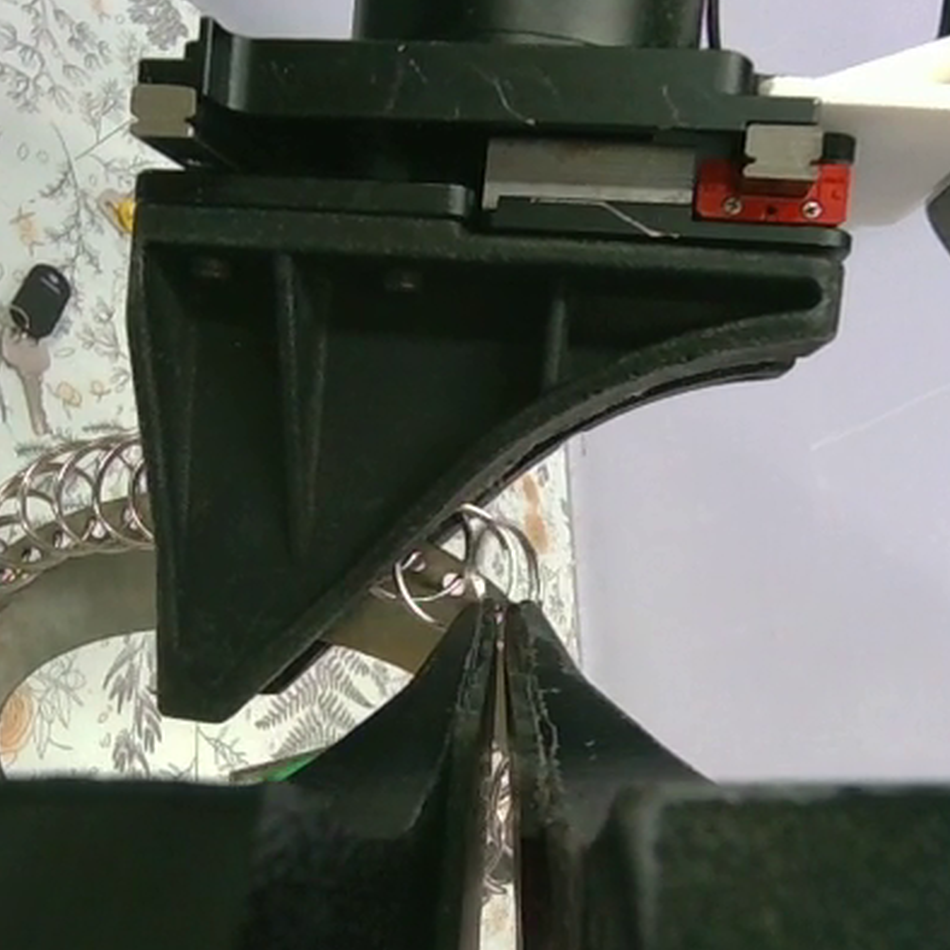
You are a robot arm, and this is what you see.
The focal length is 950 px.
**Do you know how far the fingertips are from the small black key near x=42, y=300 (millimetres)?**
403 millimetres

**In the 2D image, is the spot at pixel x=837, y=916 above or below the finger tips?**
below

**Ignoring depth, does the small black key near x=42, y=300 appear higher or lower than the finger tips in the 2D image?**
higher

